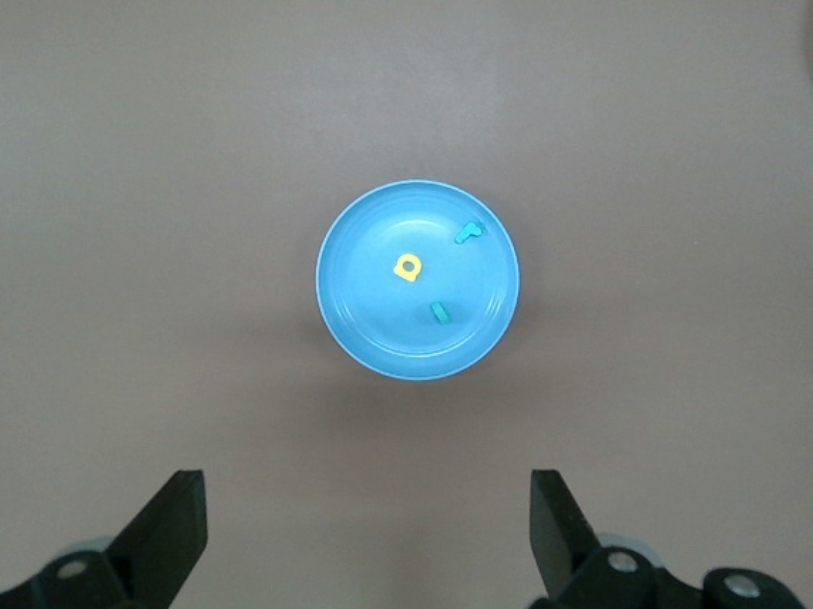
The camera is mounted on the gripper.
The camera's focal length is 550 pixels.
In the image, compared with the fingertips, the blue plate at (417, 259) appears higher.
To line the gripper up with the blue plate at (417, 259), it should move 2.3 centimeters right and 4.2 centimeters up.
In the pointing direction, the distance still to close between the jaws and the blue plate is 39.1 centimeters.
